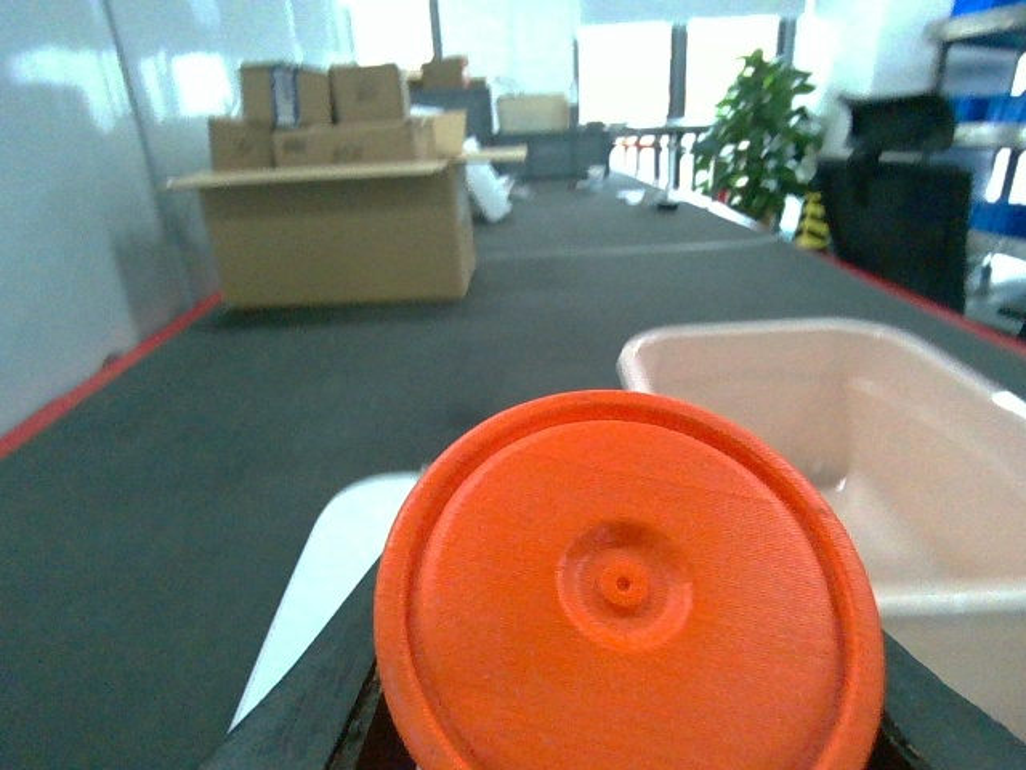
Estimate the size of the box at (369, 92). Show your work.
Actual span ≈ 13.3 cm
Opposite edges: (332, 95), (407, 90)
Apparent span = sqrt((407 - 332)^2 + (95 - 90)^2) = 75 px
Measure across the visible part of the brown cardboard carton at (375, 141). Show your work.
Actual span ≈ 28.6 cm
Opposite edges: (274, 148), (434, 137)
Apparent span = sqrt((434 - 274)^2 + (148 - 137)^2) = 160 px
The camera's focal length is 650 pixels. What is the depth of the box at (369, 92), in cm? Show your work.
Depth = focal length * actual span / apparent span = 650 * 13.3 / 75 = 115.3 cm
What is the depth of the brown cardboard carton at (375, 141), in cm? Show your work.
Depth = focal length * actual span / apparent span = 650 * 28.6 / 160 = 116.2 cm
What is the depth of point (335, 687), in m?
0.06
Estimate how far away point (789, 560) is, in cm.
6.5
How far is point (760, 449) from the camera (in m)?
0.07
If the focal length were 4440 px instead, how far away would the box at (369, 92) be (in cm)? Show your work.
Depth = focal length * actual span / apparent span = 4440 * 13.3 / 75 = 787.4 cm
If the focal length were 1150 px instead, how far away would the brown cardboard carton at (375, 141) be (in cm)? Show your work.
Depth = focal length * actual span / apparent span = 1150 * 28.6 / 160 = 205.6 cm
